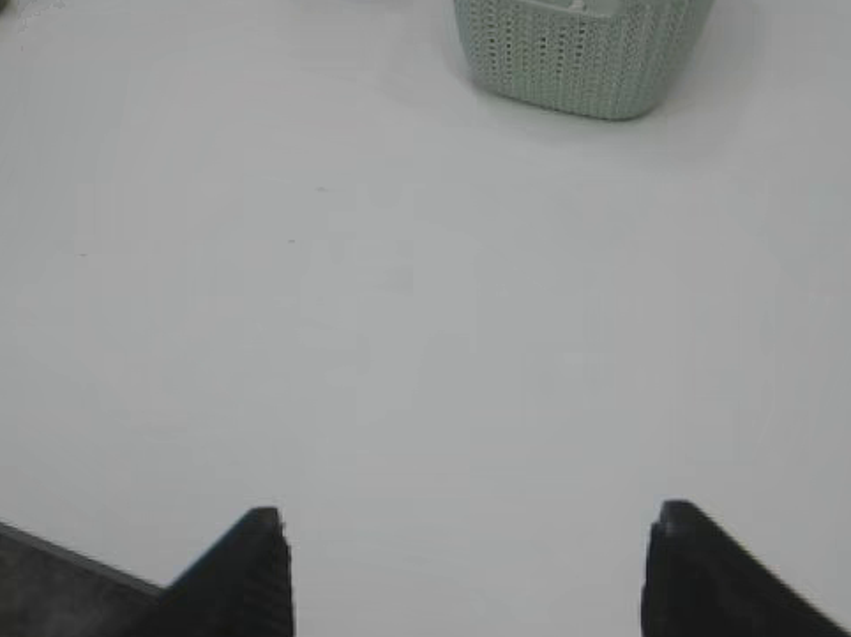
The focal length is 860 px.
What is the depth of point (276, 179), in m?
0.492
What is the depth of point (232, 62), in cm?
56.2
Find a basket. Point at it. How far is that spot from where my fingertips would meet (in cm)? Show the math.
Where the fingertips would meet: at (464, 529), depth ≈ 12.1 cm
Basket: at (578, 36), depth ≈ 48.0 cm
Ahead = object depth - fingertip depth = 48.0 - 12.1 = 35.9 cm
Right of the fingertips ≈ 5.9 cm
Down from the fingertips ≈ -19.8 cm
Total distance = sqrt(ahead^2 + right^2 + down^2) = sqrt(35.9^2 + 5.9^2 + (-19.8)^2) = 41.4 cm
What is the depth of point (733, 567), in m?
0.097
